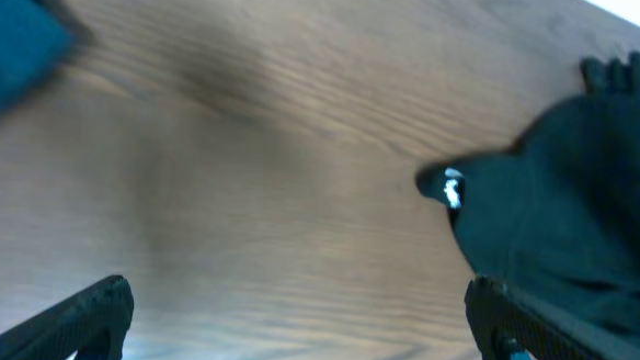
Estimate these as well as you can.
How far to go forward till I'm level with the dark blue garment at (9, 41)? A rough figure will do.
14 centimeters
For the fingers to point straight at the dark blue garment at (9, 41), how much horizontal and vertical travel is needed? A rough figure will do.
16 centimeters left / 5 centimeters up
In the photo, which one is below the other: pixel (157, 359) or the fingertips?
pixel (157, 359)
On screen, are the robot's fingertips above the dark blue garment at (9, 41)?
no
